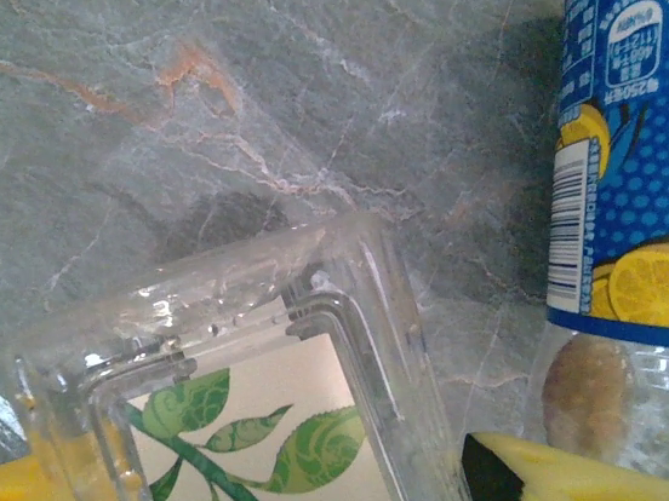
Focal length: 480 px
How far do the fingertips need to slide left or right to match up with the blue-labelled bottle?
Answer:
right by 8.4 cm
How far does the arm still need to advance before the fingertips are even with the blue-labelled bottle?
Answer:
about 3.4 cm
